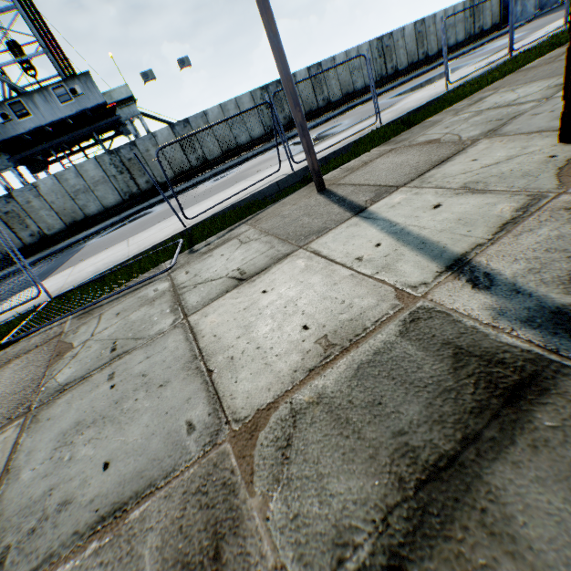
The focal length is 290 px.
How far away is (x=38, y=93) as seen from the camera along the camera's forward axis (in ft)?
59.1

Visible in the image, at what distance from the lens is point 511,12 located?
11.1 metres

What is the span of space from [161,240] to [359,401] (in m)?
7.57

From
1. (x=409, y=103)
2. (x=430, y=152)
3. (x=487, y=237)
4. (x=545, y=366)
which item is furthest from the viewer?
(x=409, y=103)

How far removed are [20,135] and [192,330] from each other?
77.7 feet

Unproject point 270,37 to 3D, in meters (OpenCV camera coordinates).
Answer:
(-0.26, -4.22, 4.93)

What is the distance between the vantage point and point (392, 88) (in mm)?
21620

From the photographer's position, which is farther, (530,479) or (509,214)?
(509,214)

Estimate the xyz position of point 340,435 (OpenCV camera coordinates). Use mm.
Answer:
(342, 932, 1824)

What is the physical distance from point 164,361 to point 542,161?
5.23m

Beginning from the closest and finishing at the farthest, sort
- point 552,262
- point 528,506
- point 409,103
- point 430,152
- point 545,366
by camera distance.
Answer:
point 528,506, point 545,366, point 552,262, point 430,152, point 409,103

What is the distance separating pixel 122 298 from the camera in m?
5.36

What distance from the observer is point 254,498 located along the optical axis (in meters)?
1.71

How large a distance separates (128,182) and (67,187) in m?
3.30

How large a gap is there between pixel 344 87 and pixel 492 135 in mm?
22149

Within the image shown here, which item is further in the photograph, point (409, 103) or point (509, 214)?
point (409, 103)

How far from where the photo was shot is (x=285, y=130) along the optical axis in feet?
72.3

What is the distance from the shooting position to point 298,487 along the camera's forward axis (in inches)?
65.7

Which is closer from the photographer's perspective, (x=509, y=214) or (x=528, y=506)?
(x=528, y=506)

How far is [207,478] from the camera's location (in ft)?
6.29

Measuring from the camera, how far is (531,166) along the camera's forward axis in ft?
12.3

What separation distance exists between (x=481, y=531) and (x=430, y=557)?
0.25 meters

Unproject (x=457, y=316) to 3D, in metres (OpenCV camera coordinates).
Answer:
(1.31, 0.24, 2.23)
